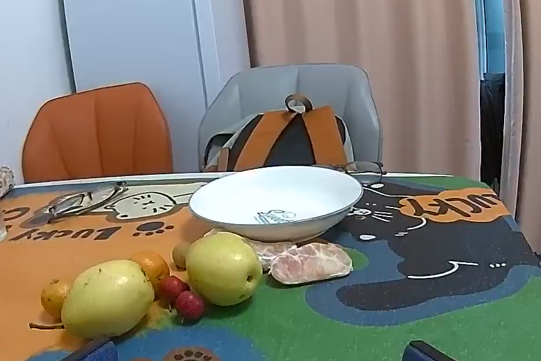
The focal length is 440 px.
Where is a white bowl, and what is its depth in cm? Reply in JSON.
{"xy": [276, 201], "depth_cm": 57.9}
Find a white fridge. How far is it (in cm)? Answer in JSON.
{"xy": [154, 11], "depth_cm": 124.1}
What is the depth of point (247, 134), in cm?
102.3
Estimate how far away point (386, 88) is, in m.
1.605
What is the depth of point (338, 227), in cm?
50.9
